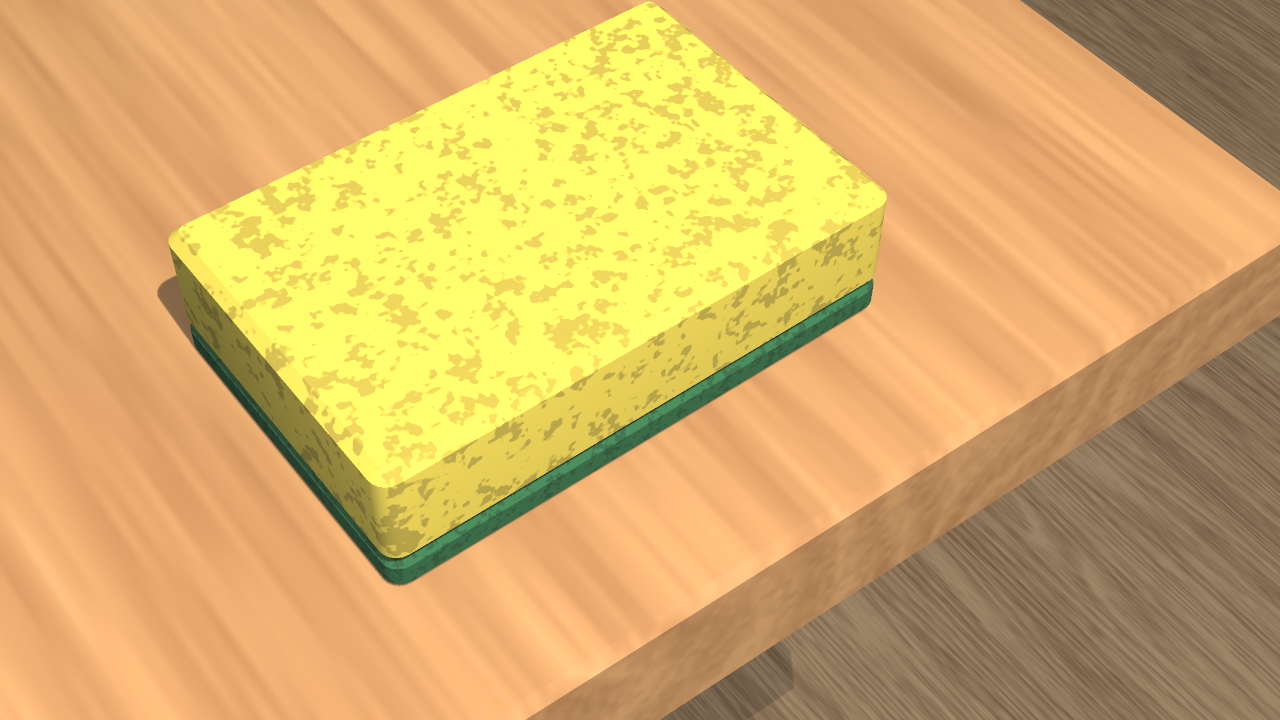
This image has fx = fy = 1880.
- The sponge at pixel (525, 281) to the spot at pixel (105, 427), how far?
- around 3.0 in
- The spot at pixel (1108, 330) to the spot at pixel (406, 551), how far?
- around 5.1 in
- The spot at pixel (281, 278) to the spot at pixel (653, 44), how far?
- around 3.2 in
- The spot at pixel (625, 421) to the spot at pixel (422, 313), how far?
- around 1.5 in
- Does the spot at pixel (281, 278) fall at a range of less than 20 in from the camera? (Y/N)
- Y
- Estimate the distance from the camera to the sponge at pixel (525, 281).
- around 11.6 in
